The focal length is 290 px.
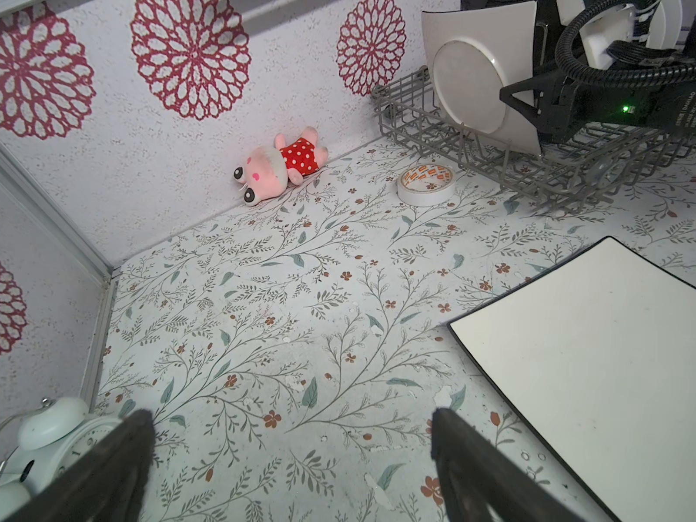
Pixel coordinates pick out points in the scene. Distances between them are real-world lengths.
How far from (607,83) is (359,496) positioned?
16.96 inches

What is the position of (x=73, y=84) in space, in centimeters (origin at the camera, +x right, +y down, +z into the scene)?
(-46.9, -28.7, 42.3)

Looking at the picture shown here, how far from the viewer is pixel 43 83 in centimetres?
40.2

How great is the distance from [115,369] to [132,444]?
43.9cm

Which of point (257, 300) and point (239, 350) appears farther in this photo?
point (257, 300)

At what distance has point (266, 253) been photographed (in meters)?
0.509

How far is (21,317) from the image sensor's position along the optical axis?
366mm

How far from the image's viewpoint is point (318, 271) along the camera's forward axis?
46.0cm

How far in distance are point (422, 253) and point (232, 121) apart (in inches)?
18.18

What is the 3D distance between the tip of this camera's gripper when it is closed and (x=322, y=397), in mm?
251

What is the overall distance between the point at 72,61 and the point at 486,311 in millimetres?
709

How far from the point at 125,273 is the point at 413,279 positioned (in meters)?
0.561

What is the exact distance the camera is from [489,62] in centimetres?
45.4

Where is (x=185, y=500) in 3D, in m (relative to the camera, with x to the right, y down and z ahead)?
(-0.163, 0.227, 0.271)

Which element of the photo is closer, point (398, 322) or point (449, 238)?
point (398, 322)

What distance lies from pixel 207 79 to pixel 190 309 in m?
0.414

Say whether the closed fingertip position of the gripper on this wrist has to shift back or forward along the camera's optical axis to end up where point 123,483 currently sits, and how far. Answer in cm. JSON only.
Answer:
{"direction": "back", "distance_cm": 2.5}

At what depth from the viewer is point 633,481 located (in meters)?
0.261

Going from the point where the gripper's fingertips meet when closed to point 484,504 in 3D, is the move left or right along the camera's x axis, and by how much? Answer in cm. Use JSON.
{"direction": "right", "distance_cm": 5.2}

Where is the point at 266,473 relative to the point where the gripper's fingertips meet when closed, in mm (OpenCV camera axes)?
(-64, 148, 189)

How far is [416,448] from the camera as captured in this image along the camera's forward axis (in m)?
0.287

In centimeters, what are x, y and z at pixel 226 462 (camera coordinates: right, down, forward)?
(-12.9, 19.8, 29.1)

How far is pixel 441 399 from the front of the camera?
314mm

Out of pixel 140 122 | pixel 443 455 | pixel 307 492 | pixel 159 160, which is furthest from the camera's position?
pixel 159 160

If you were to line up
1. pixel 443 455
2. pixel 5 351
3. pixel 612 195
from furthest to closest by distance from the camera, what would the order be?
pixel 612 195
pixel 5 351
pixel 443 455

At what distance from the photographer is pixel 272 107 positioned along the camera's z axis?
24.20 inches
